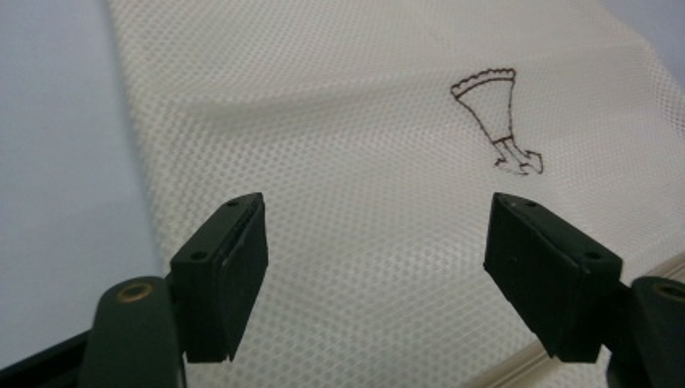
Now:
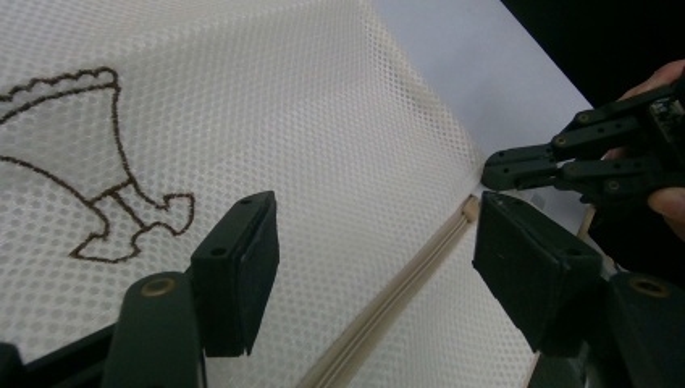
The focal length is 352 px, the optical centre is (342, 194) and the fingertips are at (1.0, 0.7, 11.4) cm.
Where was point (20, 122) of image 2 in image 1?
[478, 90]
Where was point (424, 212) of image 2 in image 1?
out of view
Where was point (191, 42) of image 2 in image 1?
[547, 62]
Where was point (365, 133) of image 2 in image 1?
[645, 146]
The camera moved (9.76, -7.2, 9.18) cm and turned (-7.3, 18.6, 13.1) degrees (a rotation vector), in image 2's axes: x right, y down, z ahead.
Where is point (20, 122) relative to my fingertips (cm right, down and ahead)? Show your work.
Match in image 1: (478, 90)
Lens distortion: small
Corrected for the turn = (478, 90) rotated by (7.3, -18.6, -13.1) degrees = (331, 31)
Parallax in x = 331 - 20 = 311 px
Pixels from centre = 331 - 342 = -11 px
Depth = (focal length * move right - pixels from centre * move ahead) / parallax = (352 * 9.76 - (-11) * 9.18) / 311 = (3435.52 - (-100.98)) / 311 = 3536.5 / 311 = 11.4 cm
Right of the camera ~ -10.6 cm
Down from the camera ~ -2.4 cm
From the fingertips = (right, down, depth) - fingertips = (-10.6, -2.4, 11.4) - (1.0, 0.7, 11.4) = (-11.6, -3.1, 0.0) cm
Is that point where the fingertips would close? no
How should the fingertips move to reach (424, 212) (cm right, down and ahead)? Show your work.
Match in image 1: out of view, so can't triangulate
Depth ~ 19.4 cm
Right of the camera = (x - centre x) * depth / focal length = (424 - 342) * 19.4 / 352 = 4.5 cm
Down from the camera = (y - centre y) * depth / focal length = (212 - 194) * 19.4 / 352 = 1.0 cm
From the fingertips = (right, down, depth) - fingertips = (4.5, 1.0, 19.4) - (1.0, 0.7, 11.4) = (3.5, 0.3, 8.0) cm
Is that point where the fingertips would close? no
